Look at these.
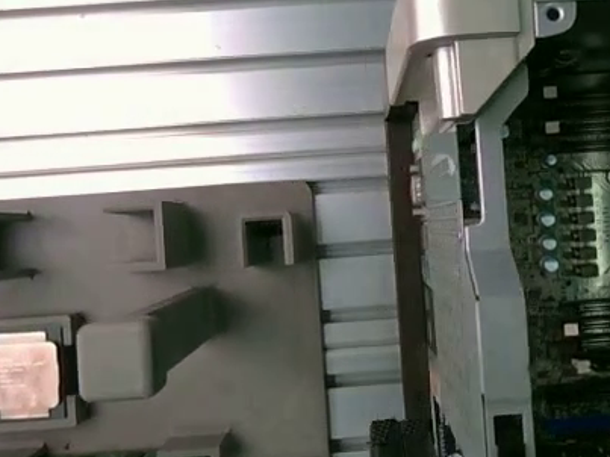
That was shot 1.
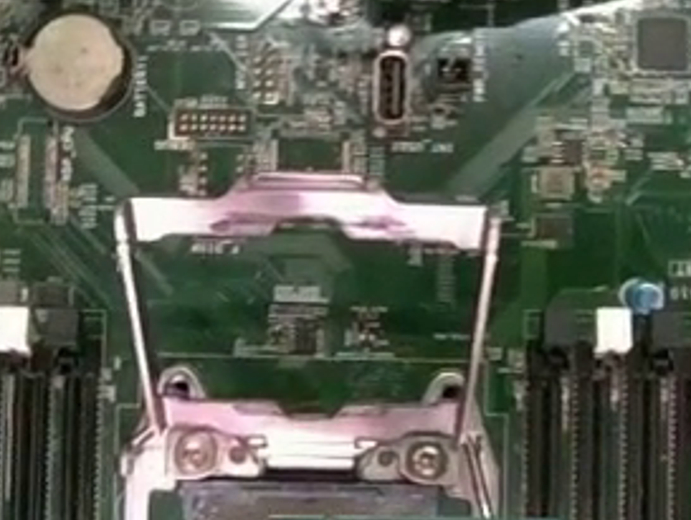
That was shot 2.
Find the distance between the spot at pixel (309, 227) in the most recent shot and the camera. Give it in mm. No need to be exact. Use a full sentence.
Seen from the camera, the spot at pixel (309, 227) in the most recent shot lies at a depth of 211 mm.
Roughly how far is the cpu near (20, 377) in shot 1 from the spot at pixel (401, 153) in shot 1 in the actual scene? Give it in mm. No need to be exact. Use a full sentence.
The actual distance between the cpu near (20, 377) in shot 1 and the spot at pixel (401, 153) in shot 1 is close to 255 mm.
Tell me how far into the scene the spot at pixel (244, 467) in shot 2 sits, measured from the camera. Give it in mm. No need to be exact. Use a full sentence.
Looking through the camera, the spot at pixel (244, 467) in shot 2 is about 204 mm away.
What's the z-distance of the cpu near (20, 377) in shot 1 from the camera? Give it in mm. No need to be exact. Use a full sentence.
The distance from the camera to the cpu near (20, 377) in shot 1 is 363 mm.
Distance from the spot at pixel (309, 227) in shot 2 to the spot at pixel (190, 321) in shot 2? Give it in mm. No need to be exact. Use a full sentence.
The 3D distance between the spot at pixel (190, 321) in shot 2 and the spot at pixel (309, 227) in shot 2 comes to 32 mm.
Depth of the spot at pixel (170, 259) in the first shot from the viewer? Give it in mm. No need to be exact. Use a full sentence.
The estimated depth of the spot at pixel (170, 259) in the first shot from the camera is 341 mm.
